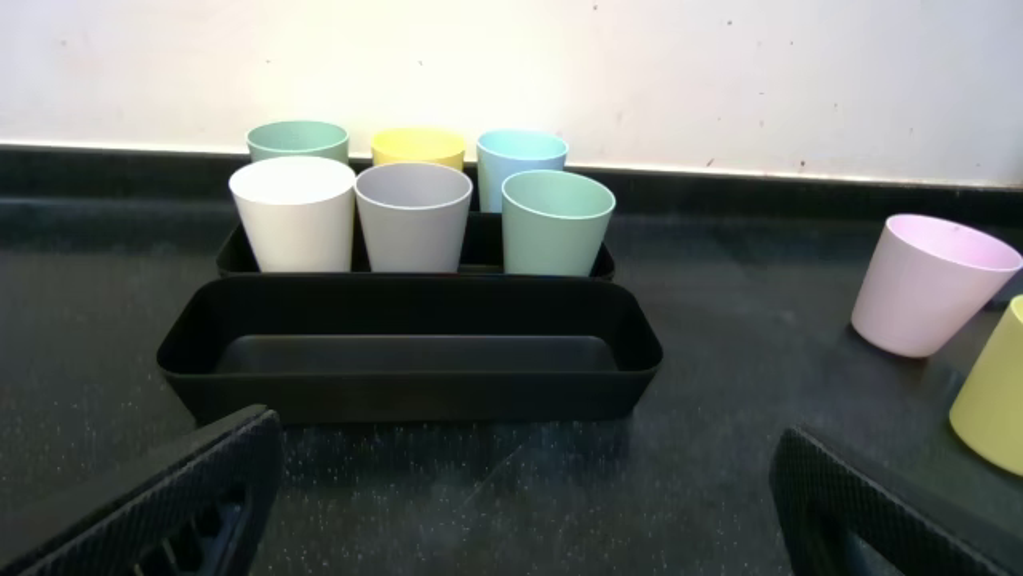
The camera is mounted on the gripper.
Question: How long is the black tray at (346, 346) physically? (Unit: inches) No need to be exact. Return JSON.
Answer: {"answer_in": 10}

